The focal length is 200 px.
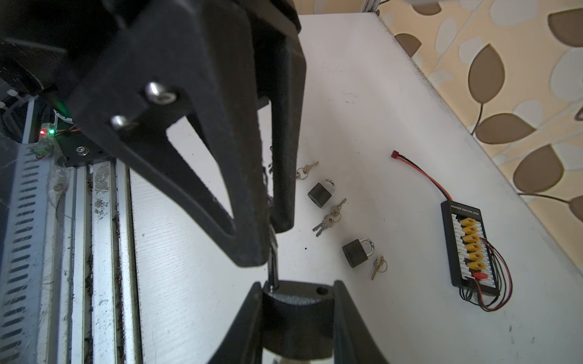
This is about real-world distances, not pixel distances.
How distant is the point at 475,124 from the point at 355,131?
1.100 ft

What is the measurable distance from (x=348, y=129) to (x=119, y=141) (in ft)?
1.35

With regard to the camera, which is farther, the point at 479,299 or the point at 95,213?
the point at 479,299

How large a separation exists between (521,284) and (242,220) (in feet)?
1.71

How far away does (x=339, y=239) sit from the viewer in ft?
1.09

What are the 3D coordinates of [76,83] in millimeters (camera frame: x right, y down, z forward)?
(-69, -27, 63)

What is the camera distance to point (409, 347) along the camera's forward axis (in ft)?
0.93

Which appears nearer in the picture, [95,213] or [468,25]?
[95,213]

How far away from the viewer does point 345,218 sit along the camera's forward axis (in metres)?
0.35

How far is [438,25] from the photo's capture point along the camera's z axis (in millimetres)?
541

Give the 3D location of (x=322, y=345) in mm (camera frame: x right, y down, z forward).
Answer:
(10, 66, 85)

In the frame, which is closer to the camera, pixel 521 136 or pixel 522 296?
pixel 522 296

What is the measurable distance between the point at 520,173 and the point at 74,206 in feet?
2.71

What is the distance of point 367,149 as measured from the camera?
16.59 inches

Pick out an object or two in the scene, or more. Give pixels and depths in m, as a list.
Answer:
- table [363,94]: 0.491 m

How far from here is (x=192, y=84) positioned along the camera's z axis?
0.169ft

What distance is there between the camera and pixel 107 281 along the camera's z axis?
255 mm

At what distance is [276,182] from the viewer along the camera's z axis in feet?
0.32
